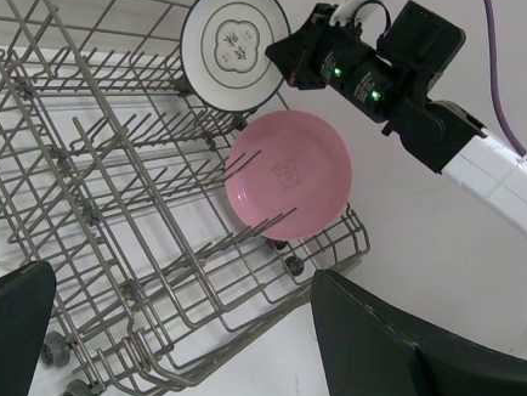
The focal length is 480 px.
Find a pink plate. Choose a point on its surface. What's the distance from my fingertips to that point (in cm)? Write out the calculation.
Where the fingertips would meet: at (179, 275), depth ≈ 14.9 cm
Pink plate: at (289, 162), depth ≈ 74.4 cm
Ahead = object depth - fingertip depth = 74.4 - 14.9 = 59.5 cm
Right of the fingertips ≈ 14.7 cm
Down from the fingertips ≈ -10.9 cm
Distance = √(ahead² + right² + down²) = √(59.5² + 14.7² + (-10.9)²) = 62.3 cm
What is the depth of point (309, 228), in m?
0.71
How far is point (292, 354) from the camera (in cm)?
72.7
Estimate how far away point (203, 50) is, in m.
0.67
